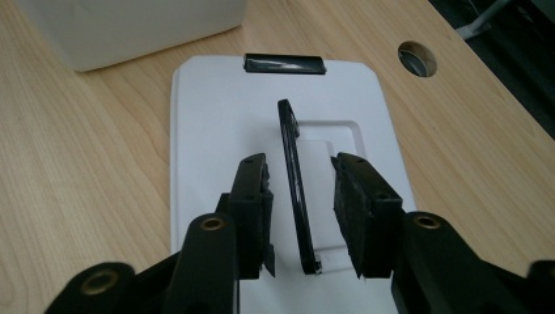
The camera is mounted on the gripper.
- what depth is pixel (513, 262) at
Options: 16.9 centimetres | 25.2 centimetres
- 25.2 centimetres
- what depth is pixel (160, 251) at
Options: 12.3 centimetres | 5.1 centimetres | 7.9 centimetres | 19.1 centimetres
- 19.1 centimetres
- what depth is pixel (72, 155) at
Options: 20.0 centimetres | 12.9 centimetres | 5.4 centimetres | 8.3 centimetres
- 20.0 centimetres
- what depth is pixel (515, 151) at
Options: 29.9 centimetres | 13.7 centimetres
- 29.9 centimetres
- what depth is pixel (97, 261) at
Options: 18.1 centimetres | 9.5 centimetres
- 18.1 centimetres
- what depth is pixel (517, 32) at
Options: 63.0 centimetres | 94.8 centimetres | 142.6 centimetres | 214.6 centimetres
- 142.6 centimetres
